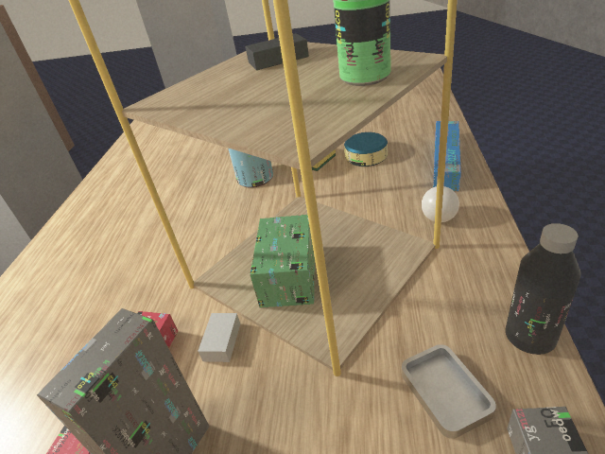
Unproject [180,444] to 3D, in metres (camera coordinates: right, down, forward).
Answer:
(-0.122, 0.217, 0.440)

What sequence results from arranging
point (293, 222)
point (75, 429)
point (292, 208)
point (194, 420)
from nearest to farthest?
point (75, 429)
point (194, 420)
point (293, 222)
point (292, 208)

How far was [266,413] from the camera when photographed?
48.7 centimetres

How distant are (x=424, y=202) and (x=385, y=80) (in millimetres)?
275

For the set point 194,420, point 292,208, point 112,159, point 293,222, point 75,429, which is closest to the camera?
point 75,429

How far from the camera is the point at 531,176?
6.778ft

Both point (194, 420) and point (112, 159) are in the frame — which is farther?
point (112, 159)

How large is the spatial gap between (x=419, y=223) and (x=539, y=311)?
0.888 ft

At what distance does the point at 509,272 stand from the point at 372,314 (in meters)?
0.199

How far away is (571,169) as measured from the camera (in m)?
2.064

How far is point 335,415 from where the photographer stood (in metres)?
0.474

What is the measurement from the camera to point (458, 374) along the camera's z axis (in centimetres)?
48.9

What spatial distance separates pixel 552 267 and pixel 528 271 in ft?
0.077

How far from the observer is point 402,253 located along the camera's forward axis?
0.648 metres

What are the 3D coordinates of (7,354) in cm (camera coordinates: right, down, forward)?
(-40.7, 17.5, 60.8)

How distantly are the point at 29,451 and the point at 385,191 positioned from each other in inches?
24.56

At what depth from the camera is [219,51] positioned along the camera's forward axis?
162.7 cm

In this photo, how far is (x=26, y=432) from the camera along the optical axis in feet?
1.670

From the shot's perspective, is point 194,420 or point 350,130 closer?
point 350,130

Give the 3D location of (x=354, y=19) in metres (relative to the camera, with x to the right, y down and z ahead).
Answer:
(0.049, -0.192, 0.408)

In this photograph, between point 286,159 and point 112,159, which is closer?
point 286,159

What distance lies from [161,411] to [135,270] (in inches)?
13.83

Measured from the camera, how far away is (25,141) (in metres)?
1.221
